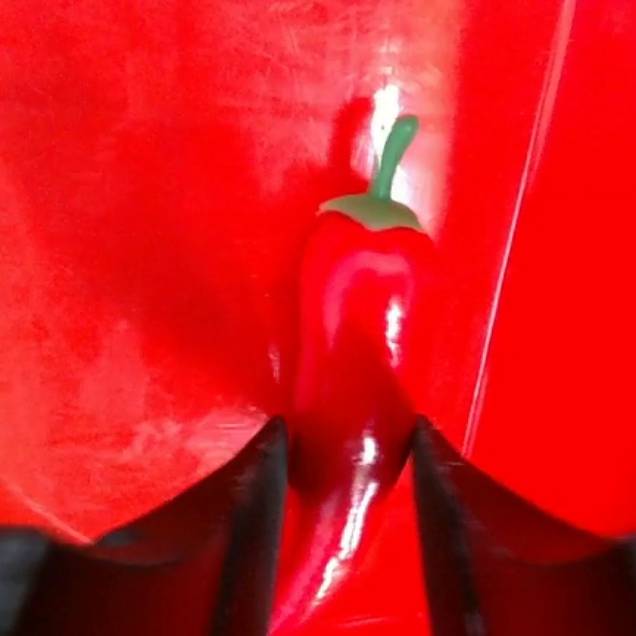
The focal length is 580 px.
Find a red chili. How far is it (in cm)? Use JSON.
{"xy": [368, 253], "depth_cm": 11.2}
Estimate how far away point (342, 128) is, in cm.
12.3
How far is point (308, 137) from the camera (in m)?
0.123
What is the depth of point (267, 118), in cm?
12.0
